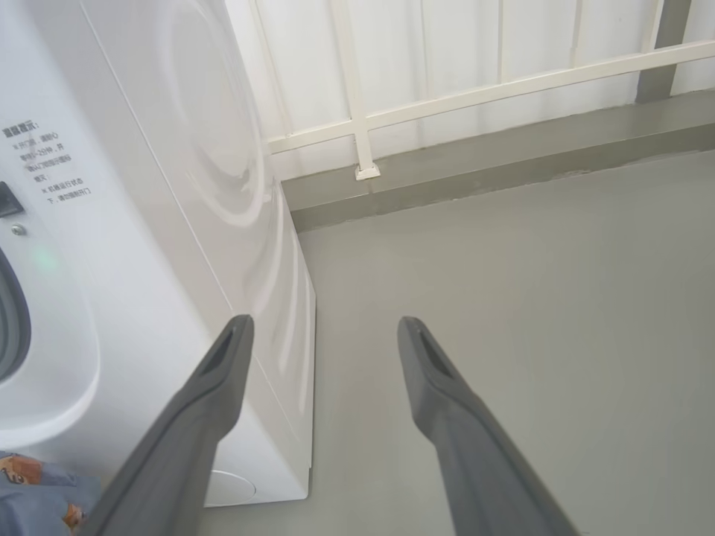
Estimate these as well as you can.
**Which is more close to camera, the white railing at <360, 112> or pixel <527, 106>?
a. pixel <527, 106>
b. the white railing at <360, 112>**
b.

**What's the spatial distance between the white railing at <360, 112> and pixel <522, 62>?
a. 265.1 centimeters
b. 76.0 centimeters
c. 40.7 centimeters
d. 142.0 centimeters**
c.

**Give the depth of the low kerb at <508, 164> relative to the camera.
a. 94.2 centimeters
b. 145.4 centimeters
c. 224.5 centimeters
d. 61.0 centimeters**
a.

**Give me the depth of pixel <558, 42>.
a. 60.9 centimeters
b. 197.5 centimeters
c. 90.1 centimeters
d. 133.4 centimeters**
c.

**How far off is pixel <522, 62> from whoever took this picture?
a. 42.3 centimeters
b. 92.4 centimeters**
b.

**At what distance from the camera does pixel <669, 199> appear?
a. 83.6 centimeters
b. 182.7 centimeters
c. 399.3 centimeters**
a.

